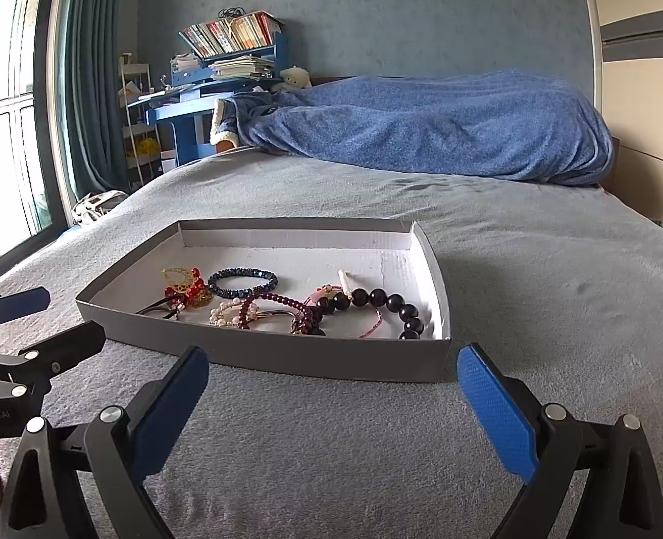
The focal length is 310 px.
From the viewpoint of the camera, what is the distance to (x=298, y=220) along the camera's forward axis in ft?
1.12

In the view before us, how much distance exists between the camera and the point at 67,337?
10.8cm

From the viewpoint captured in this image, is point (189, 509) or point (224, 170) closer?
point (189, 509)

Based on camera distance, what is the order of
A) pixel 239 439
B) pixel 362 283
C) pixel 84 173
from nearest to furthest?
1. pixel 239 439
2. pixel 362 283
3. pixel 84 173

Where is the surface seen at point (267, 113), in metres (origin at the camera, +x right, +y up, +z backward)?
(-0.233, 0.570, -1.021)

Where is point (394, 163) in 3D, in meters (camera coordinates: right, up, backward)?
(0.188, 0.317, -0.883)

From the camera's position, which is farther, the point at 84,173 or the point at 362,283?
the point at 84,173

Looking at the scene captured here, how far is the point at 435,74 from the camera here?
1.39 m

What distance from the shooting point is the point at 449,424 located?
150 millimetres

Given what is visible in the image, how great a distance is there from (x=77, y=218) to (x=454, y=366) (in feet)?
6.21

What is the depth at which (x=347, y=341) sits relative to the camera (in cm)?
16.7

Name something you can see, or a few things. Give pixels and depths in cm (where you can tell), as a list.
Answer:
- large dark bead bracelet (385, 303)
- shallow grey cardboard tray (284, 354): 17.9 cm
- green curtain (92, 84): 124.2 cm
- blue beaded bracelet (243, 283)
- dark red bead strand (284, 306)

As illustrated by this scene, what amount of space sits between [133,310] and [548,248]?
0.50 m

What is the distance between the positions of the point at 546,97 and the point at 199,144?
194.3cm

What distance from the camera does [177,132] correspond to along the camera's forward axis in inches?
65.64

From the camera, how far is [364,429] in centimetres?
15.3

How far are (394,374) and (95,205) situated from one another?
6.014ft

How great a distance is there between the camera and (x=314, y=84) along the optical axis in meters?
1.52
